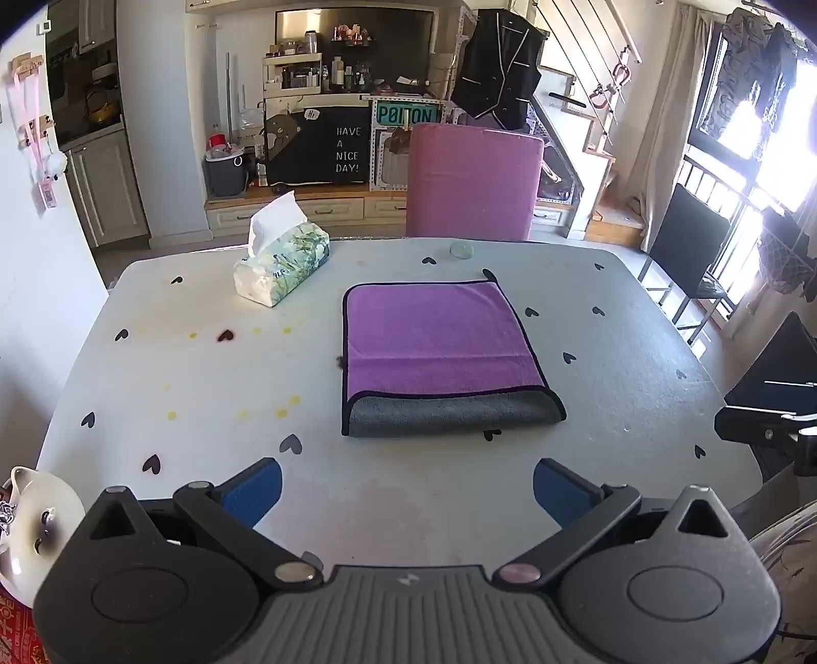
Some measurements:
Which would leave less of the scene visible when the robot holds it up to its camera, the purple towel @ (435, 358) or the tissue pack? The purple towel
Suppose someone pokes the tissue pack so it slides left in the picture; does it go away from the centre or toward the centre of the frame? Away from the centre
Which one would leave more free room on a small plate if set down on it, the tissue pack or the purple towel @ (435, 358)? The tissue pack
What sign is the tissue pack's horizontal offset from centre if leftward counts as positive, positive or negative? Positive
